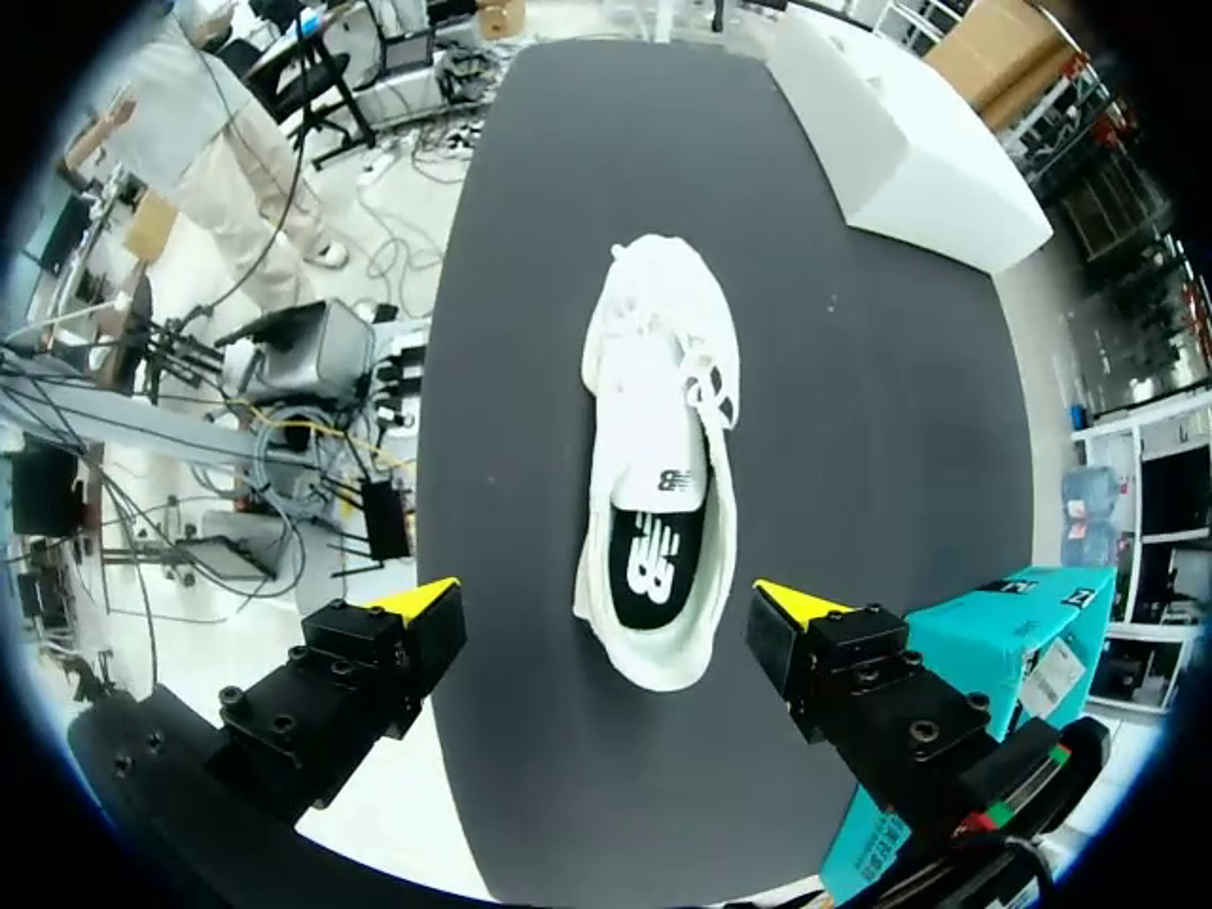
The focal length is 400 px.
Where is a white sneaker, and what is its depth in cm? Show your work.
Location: (658, 360)
Edge pixels: (594, 461), (728, 465)
Apparent size = √((728 − 594)² + (465 − 461)²) = 134 px
True size ≈ 7.0 cm
Depth = focal length × true size ÷ apparent size = 400 × 7.0 ÷ 134 = 20.9 cm
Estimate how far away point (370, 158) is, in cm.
119.2
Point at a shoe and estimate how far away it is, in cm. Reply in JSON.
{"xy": [334, 254], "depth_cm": 108.8}
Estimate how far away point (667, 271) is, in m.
0.24
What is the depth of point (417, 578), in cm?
27.6
